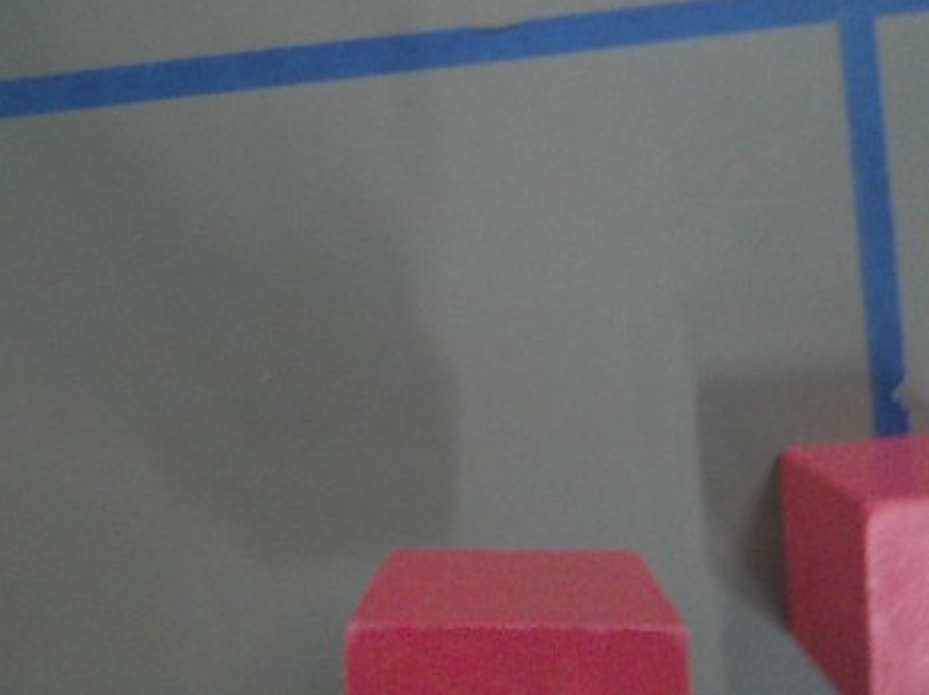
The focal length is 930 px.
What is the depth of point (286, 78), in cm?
25.0
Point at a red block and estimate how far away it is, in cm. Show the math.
Location: (462, 634)
Endpoints: (348, 637), (684, 637)
Apparent size = 684 - 348 = 336 px
Physical size ≈ 4.9 cm
Depth = focal length × physical size / apparent size = 930 × 4.9 / 336 = 13.6 cm
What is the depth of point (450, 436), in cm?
25.2
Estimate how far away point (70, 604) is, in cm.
25.0
